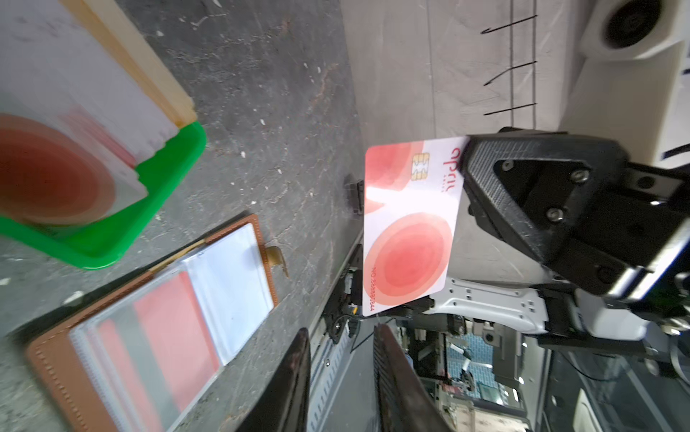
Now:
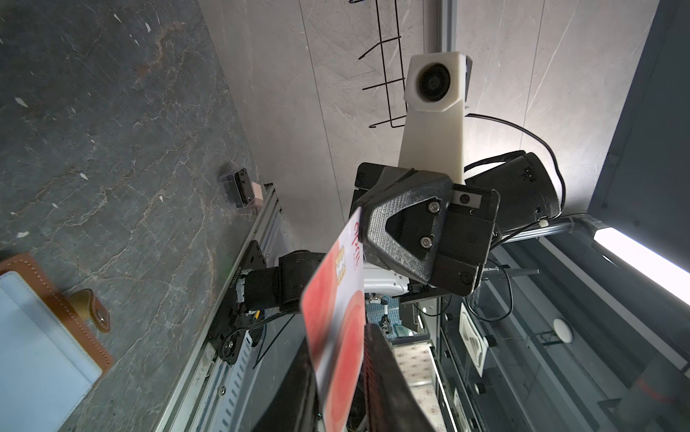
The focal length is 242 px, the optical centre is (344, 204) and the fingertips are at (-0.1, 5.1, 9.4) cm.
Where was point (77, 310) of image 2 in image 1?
[269, 258]
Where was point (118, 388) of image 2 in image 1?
[276, 324]
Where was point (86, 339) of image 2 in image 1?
[270, 280]
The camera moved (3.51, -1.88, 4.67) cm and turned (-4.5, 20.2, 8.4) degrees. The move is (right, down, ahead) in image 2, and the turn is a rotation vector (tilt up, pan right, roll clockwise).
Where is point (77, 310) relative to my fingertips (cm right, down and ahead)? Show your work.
In image 1: (269, 258)
Lens distortion: small
Corrected for the turn = (269, 258) rotated by (4.5, -20.2, -8.4) degrees = (172, 266)
Disparity in x = 172 - 77 = 95 px
Pixels from centre = 172 - 344 = -172 px
Depth = (focal length · move right - pixels from centre · move ahead) / disparity = (242 · 3.51 - (-172) · 4.67) / 95 = (849.42 - (-803.24)) / 95 = 1652.66 / 95 = 17.4 cm
Right of the camera ≈ -19.3 cm
Down from the camera ≈ 7.1 cm
From the fingertips = (right, down, depth) - fingertips = (-19.3, 7.1, 17.4) - (-0.1, 5.1, 9.4) = (-19.2, 2.0, 8.0) cm
Between the fingers? no
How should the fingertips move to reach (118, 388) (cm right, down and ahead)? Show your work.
In image 1: (276, 324)
Lens distortion: small
Corrected for the turn = (276, 324) rotated by (4.5, -20.2, -8.4) degrees = (196, 335)
Disparity in x = 196 - 118 = 78 px
Pixels from centre = 196 - 344 = -148 px
Depth = (focal length · move right - pixels from centre · move ahead) / disparity = (242 · 3.51 - (-148) · 4.67) / 78 = (849.42 - (-691.16)) / 78 = 1540.58 / 78 = 19.8 cm
Right of the camera ≈ -18.5 cm
Down from the camera ≈ 14.2 cm
From the fingertips = (right, down, depth) - fingertips = (-18.5, 14.2, 19.8) - (-0.1, 5.1, 9.4) = (-18.4, 9.1, 10.4) cm
Between the fingers? no
